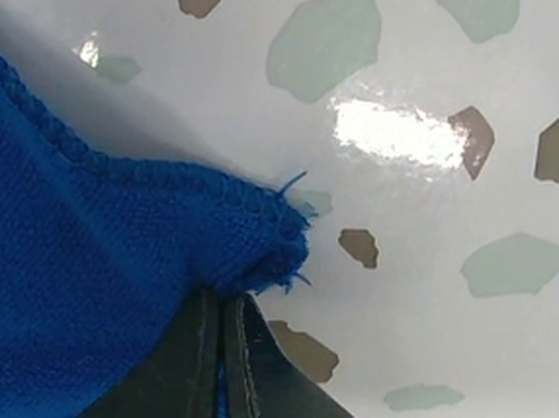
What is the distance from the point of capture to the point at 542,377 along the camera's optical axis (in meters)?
0.165

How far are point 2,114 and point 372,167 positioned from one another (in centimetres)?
6.5

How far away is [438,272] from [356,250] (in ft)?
0.056

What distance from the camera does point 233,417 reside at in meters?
0.087

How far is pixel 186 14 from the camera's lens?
12.5cm

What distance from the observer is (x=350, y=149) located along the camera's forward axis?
13.8 cm

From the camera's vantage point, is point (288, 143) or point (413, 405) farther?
point (413, 405)

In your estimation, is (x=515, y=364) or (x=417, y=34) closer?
(x=417, y=34)

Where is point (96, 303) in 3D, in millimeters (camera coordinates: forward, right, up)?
(144, -35, -18)

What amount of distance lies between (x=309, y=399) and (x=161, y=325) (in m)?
0.061

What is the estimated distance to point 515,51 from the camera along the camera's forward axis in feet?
0.433

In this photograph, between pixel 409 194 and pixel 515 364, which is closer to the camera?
pixel 409 194

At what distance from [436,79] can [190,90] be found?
4.2cm

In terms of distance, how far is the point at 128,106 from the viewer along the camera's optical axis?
0.430 ft

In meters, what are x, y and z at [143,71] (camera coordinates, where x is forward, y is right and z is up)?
(0.129, -0.023, 0.023)

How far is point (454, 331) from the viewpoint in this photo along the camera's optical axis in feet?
0.519

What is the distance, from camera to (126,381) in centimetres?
9.6

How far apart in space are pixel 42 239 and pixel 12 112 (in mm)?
25

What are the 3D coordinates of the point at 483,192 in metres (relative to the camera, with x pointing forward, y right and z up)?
(0.144, 0.037, 0.003)

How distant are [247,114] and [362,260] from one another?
37 millimetres

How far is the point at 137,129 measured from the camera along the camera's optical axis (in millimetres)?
133
